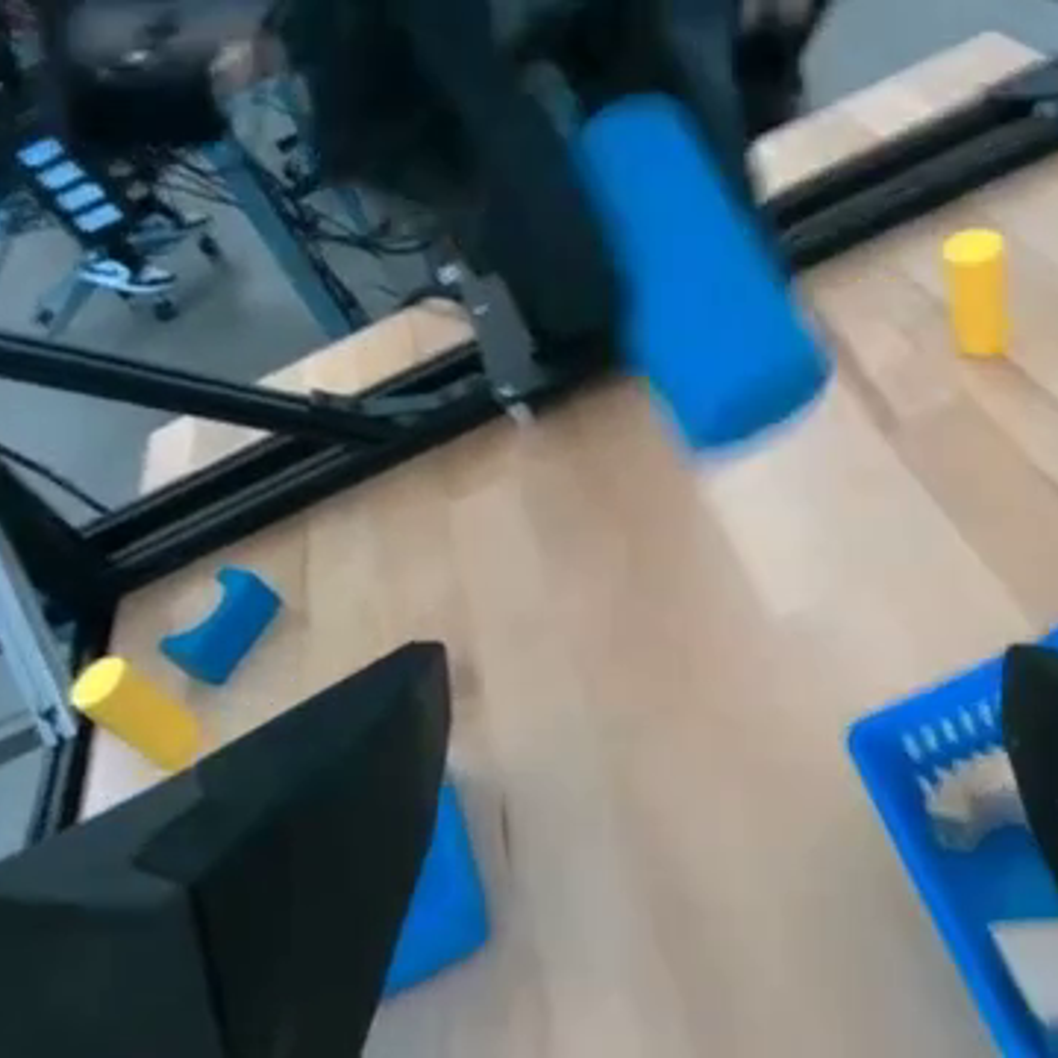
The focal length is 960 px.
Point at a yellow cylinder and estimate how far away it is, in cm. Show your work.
Location: (974, 248)
Edge pixels: (972, 230), (980, 353)
Size in the image = √((980 - 972)² + (353 - 230)²) = 123 px
Actual size ≈ 6.3 cm
Distance = focal length × actual size / size in the image = 960 × 6.3 / 123 = 49.2 cm
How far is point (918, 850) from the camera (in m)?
0.292
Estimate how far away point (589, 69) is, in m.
0.178
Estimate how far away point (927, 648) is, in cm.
39.9
